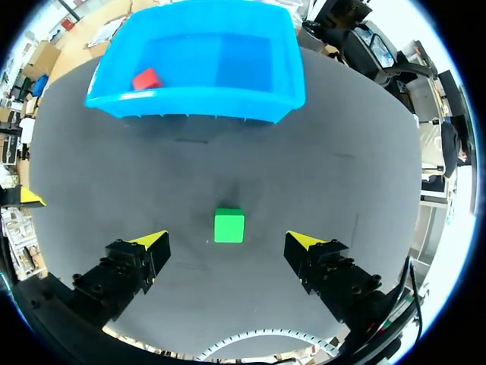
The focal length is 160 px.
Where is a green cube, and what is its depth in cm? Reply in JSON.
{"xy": [228, 220], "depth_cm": 15.1}
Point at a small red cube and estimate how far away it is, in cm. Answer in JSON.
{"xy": [146, 80], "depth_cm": 14.2}
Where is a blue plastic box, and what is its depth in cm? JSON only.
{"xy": [225, 58], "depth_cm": 17.3}
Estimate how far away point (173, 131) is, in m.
0.174
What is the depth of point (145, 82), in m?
0.142
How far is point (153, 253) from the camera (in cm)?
7.4
